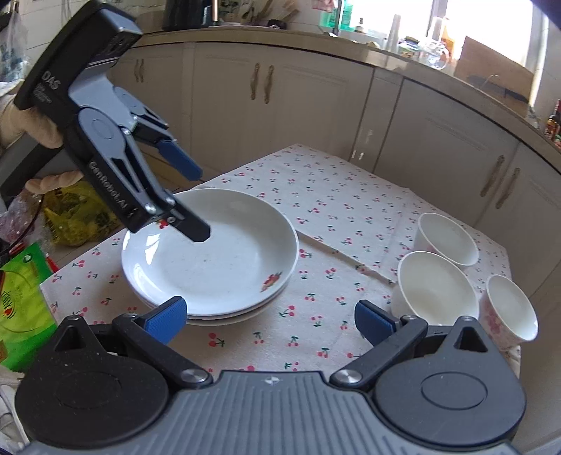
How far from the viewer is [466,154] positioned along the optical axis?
55.1 cm

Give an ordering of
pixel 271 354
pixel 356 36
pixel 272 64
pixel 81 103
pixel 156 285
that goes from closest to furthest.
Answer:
pixel 81 103, pixel 271 354, pixel 156 285, pixel 272 64, pixel 356 36

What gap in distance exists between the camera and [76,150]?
0.111 meters

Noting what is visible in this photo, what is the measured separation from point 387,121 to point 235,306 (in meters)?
0.685

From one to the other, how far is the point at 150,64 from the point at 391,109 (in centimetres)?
117.8

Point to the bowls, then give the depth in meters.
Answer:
(435, 291), 0.266 meters

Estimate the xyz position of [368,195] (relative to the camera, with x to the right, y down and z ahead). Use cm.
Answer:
(18.0, -8.3, 45.8)

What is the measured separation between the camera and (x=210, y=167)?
117.0cm

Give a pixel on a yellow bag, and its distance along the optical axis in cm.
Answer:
(77,210), 90.9 cm

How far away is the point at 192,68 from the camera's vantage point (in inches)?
35.88

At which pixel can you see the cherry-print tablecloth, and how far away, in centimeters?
(333, 196), 43.6 centimeters

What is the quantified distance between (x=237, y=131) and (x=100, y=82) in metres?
0.885

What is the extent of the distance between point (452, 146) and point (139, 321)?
0.789 metres

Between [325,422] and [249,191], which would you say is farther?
[249,191]

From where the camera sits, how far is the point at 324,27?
0.906m

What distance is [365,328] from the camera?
11.1 cm

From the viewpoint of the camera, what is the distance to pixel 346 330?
0.802 ft

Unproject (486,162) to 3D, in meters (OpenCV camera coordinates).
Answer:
(0.599, -0.218, 0.521)

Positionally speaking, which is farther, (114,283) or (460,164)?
(460,164)

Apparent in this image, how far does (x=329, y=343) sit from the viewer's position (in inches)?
9.13

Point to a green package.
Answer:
(21, 301)
